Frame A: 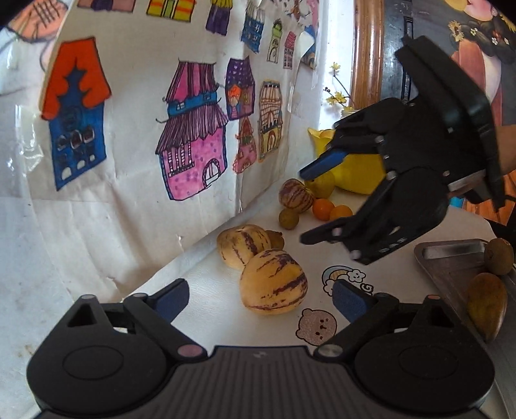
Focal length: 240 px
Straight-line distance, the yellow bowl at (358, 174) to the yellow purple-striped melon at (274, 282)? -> 30.6cm
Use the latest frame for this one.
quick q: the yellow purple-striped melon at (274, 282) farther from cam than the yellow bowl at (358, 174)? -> no
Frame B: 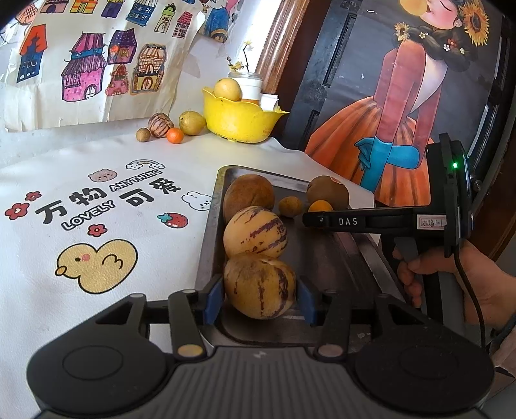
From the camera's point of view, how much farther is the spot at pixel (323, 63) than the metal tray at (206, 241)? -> 48.1cm
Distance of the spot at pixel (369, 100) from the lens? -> 68.9cm
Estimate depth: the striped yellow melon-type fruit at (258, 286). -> 13.4cm
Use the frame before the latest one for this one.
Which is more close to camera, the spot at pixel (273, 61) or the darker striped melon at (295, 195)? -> the spot at pixel (273, 61)
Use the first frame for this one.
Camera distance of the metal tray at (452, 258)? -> 25.8cm
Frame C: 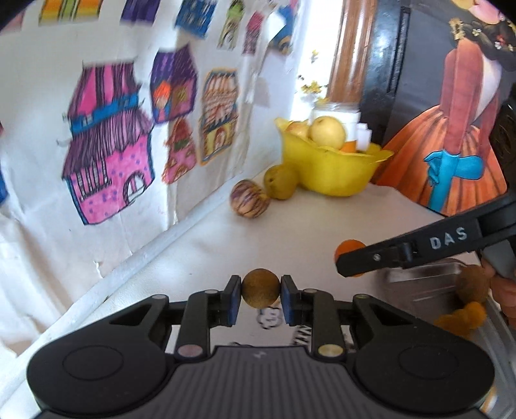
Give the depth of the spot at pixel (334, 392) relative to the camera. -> 4.3cm
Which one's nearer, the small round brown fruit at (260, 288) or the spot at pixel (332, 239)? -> the small round brown fruit at (260, 288)
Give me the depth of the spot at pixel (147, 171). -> 17.4cm
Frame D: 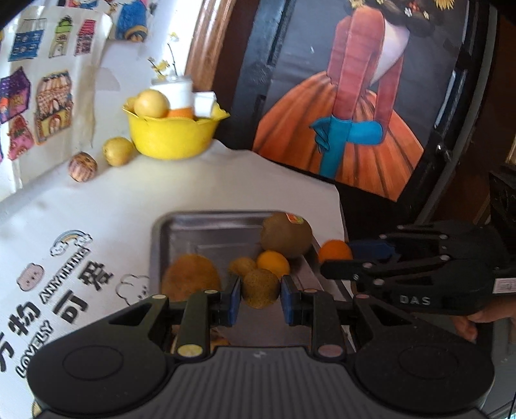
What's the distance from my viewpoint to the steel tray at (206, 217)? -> 30.8cm
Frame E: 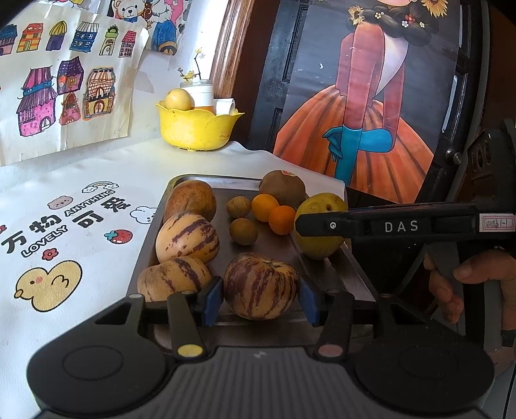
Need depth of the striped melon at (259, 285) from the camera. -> 12.6cm
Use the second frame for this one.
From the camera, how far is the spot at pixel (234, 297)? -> 13.8cm
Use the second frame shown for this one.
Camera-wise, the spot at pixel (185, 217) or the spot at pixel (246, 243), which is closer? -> the spot at pixel (246, 243)
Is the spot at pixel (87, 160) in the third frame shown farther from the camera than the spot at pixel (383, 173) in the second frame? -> no
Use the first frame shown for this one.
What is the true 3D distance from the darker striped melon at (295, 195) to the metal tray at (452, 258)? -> 25.3cm
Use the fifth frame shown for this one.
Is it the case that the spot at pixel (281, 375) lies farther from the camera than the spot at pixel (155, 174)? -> no
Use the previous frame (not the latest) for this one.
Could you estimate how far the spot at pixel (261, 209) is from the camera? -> 38.0cm
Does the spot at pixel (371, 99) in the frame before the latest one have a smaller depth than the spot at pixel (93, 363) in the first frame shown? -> no
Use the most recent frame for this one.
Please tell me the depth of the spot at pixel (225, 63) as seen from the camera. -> 53.5cm
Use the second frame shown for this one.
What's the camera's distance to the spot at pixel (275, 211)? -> 30.6cm
